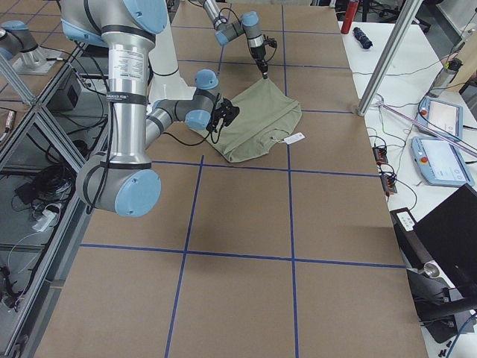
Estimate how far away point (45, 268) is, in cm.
170.5
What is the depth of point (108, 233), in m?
1.059
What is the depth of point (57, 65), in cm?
171.4
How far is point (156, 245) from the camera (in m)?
1.033
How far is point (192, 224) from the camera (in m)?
1.085
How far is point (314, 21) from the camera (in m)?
2.008
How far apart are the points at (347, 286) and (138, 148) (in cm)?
81.8
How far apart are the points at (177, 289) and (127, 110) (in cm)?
62.9
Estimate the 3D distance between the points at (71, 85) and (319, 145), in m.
2.298
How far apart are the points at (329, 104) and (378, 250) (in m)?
0.812
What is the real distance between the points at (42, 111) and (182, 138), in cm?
91.8
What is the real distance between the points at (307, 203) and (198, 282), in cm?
52.3
